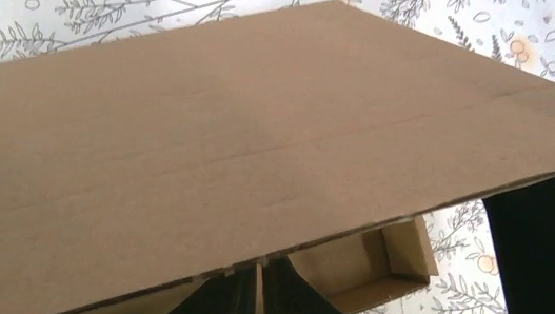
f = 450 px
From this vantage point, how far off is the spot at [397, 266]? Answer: I'd say 22.1 centimetres.
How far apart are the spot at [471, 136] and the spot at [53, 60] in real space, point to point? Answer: Approximately 17.5 centimetres.
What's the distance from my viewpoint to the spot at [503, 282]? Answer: Roughly 12.3 centimetres from the viewpoint.
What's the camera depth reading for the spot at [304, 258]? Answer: It's roughly 21.6 centimetres from the lens.
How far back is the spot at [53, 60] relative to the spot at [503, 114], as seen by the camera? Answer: Just about 9.3 centimetres.
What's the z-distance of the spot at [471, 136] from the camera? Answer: Maybe 9.6 centimetres.
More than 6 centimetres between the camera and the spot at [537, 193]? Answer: Yes.
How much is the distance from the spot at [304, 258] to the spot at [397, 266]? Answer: That's roughly 4.6 centimetres.
